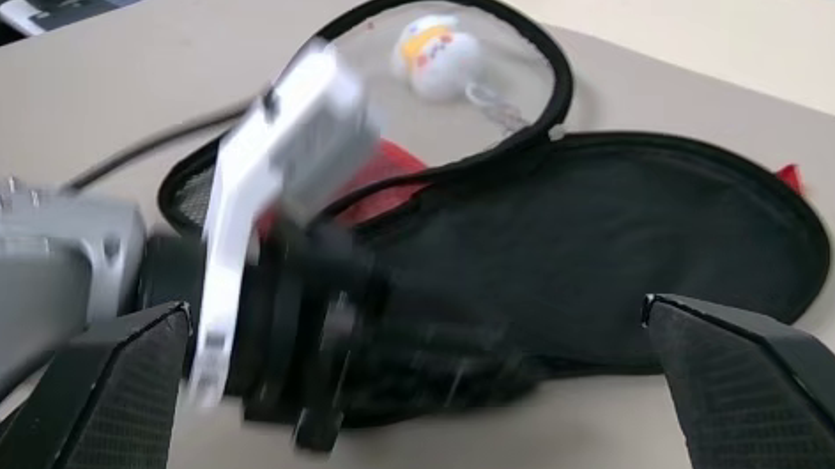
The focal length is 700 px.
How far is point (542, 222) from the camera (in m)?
0.387
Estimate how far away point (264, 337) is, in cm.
21.7
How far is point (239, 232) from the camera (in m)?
0.211
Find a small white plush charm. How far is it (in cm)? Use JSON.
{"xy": [436, 57], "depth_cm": 48.0}
